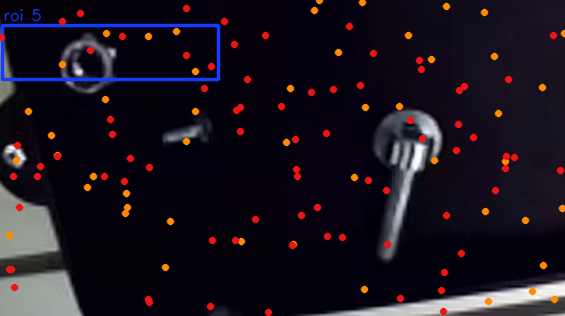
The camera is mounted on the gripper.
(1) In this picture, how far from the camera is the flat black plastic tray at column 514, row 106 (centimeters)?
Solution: about 24.4 cm
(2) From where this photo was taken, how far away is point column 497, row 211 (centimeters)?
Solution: about 25.8 cm
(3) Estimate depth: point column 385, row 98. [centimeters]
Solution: about 24.4 cm
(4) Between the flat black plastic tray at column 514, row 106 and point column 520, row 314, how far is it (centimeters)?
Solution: about 9.4 cm
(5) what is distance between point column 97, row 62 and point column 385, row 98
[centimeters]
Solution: about 9.7 cm
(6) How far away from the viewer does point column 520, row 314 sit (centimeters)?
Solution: about 28.5 cm
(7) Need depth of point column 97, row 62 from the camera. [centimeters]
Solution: about 23.4 cm
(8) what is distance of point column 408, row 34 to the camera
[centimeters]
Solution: about 23.7 cm
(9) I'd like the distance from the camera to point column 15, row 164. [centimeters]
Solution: about 24.7 cm
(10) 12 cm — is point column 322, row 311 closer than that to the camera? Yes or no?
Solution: no
